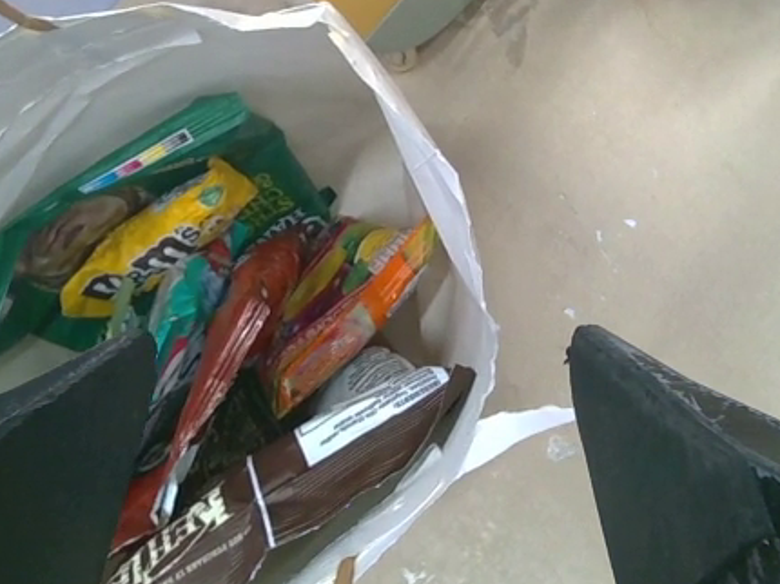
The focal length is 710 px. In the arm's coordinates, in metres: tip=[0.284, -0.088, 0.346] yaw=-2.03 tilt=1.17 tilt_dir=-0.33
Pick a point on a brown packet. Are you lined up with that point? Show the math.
Brown packet: at (169, 583)
Spot straight below the gripper: (468, 393)
Gap right in the image ≈ -0.104 m
Gap up in the image ≈ -0.066 m
Image right, in the arm's axes = (cos(yaw), sin(yaw)) = (cos(-2.03), sin(-2.03)) = (-0.443, -0.896)
Image up, in the arm's axes = (-sin(yaw), cos(yaw)) = (0.896, -0.443)
Move = gap right * image right + gap up * image up = -0.104 * (-0.443, -0.896) + (-0.066) * (0.896, -0.443) = (-0.013, 0.122) m
Goal = tip + move = (0.284, -0.088) + (-0.013, 0.122) = (0.271, 0.034) m
Distance to move = sqrt((-0.013)^2 + 0.122^2) = 0.123 m
Lined up (within 0.02 m)? 0.123 >= 0.02, so no
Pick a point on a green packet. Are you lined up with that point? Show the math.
Green packet: at (37, 251)
Spot straight below the gripper: (468, 393)
Gap right in the image ≈ -0.209 m
Gap up in the image ≈ 0.071 m
Image right, in the arm's axes = (cos(yaw), sin(yaw)) = (cos(-2.03), sin(-2.03)) = (-0.443, -0.896)
Image up, in the arm's axes = (-sin(yaw), cos(yaw)) = (0.896, -0.443)
Move = gap right * image right + gap up * image up = -0.209 * (-0.443, -0.896) + 0.071 * (0.896, -0.443) = (0.156, 0.156) m
Goal = tip + move = (0.284, -0.088) + (0.156, 0.156) = (0.440, 0.068) m
Distance to move = sqrt(0.156^2 + 0.156^2) = 0.221 m
Lined up (within 0.02 m)? 0.221 >= 0.02, so no
